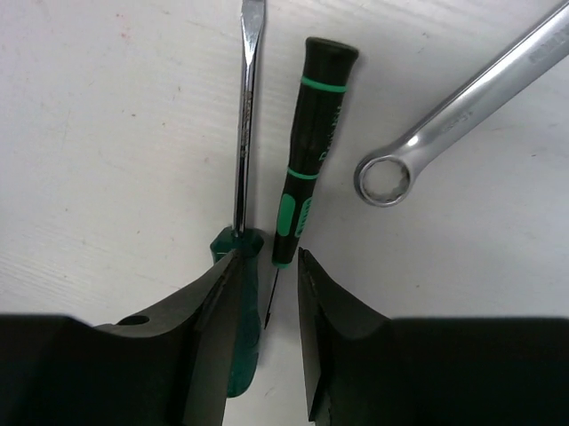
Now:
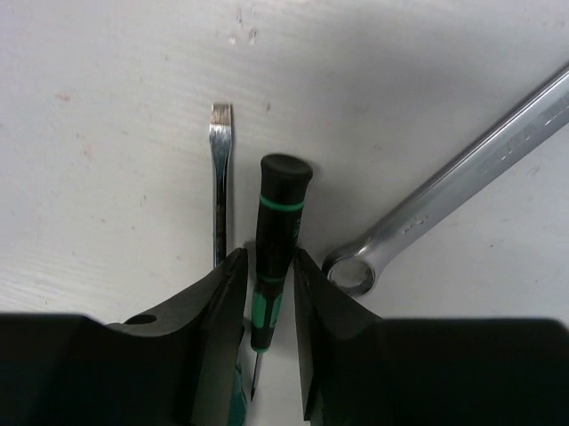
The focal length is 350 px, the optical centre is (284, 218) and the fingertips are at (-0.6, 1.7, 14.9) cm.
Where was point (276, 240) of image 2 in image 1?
[314, 128]
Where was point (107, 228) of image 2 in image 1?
[137, 124]
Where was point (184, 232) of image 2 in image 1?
[212, 128]
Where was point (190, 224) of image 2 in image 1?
[219, 118]
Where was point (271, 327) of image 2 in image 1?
[296, 236]
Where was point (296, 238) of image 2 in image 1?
[334, 129]
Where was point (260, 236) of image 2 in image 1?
[298, 122]
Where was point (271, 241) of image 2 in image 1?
[309, 129]
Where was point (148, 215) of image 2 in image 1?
[180, 108]
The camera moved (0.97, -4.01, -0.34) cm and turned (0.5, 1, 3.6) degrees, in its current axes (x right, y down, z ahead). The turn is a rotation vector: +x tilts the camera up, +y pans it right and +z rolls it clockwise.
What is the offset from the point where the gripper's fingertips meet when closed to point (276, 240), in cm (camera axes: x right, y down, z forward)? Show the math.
In image 1: (314, 128)
Lens distortion: small
Without the rotation = (314, 128) rotated by (-0.5, -1, -3.6) degrees = (302, 130)
Shift in y = 130 - 240 = -110 px
Pixels from centre = 130 - 218 = -88 px
Depth = (focal length × move down - pixels from centre × move ahead) / shift = (350 × (-4.01) - (-88) × (-0.34)) / (-110) = (-1403.5 - 29.92) / (-110) = -1433.42 / (-110) = 13.0 cm
Right of the camera = (x - centre x) × depth / focal length = (276 - 284) × 13.0 / 350 = -0.3 cm
Down from the camera = (y - centre y) × depth / focal length = (240 - 218) × 13.0 / 350 = 0.8 cm
Offset = (right, down, depth) - fingertips = (-0.3, 0.8, 13.0) - (-0.6, 1.7, 14.9) = (0.3, -0.9, -1.9) cm
Between the fingers? no
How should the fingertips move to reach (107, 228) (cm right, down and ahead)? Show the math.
In image 1: (137, 124)
Lens distortion: small
Without the rotation = (137, 124) rotated by (-0.5, -1, -3.6) degrees = (125, 136)
Shift in y = 136 - 228 = -92 px
Pixels from centre = 136 - 218 = -82 px
Depth = (focal length × move down - pixels from centre × move ahead) / shift = (350 × (-4.01) - (-82) × (-0.34)) / (-92) = (-1403.5 - 27.88) / (-92) = -1431.38 / (-92) = 15.6 cm
Right of the camera ≈ -8.1 cm
Down from the camera ≈ 0.5 cm
Offset = (right, down, depth) - fingertips = (-8.1, 0.5, 15.6) - (-0.6, 1.7, 14.9) = (-7.5, -1.2, 0.7) cm
Between the fingers? no
